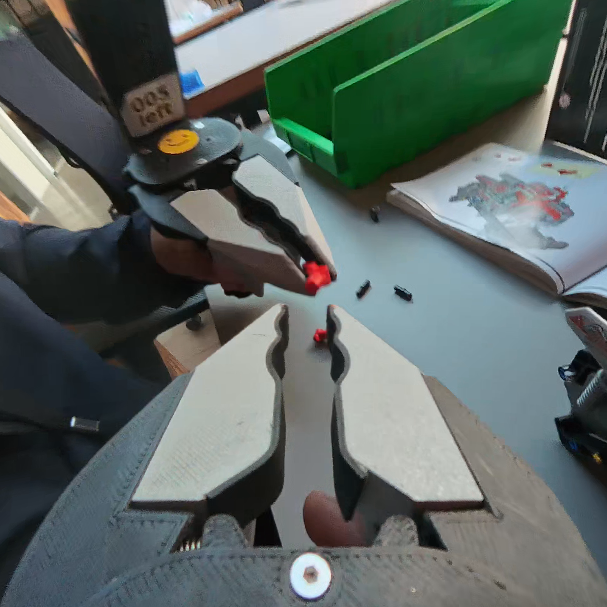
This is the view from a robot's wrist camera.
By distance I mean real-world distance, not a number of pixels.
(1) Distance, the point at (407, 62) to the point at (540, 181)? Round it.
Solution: 16 cm
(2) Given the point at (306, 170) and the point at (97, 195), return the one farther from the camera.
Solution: The point at (97, 195)
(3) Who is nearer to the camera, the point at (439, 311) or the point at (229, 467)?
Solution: The point at (229, 467)
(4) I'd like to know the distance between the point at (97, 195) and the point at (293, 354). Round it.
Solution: 385 cm
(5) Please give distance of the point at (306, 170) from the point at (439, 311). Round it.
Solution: 32 cm
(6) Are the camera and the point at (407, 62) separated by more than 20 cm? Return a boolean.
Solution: True
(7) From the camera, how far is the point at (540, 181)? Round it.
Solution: 30 cm
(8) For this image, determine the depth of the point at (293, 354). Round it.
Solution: 26 cm
